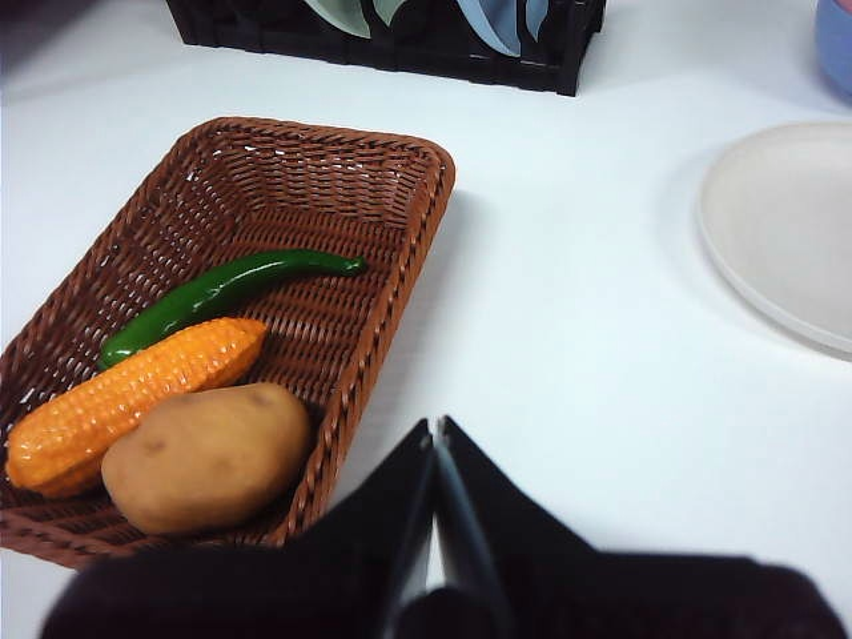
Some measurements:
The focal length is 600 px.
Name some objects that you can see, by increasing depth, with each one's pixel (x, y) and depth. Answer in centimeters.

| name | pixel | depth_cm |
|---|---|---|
| brown potato | [214, 458] | 26.3 |
| orange corn cob | [59, 447] | 27.9 |
| green chili pepper | [225, 285] | 36.4 |
| white plate | [776, 209] | 41.8 |
| brown wicker basket | [229, 188] | 43.5 |
| black dish rack | [434, 37] | 56.9 |

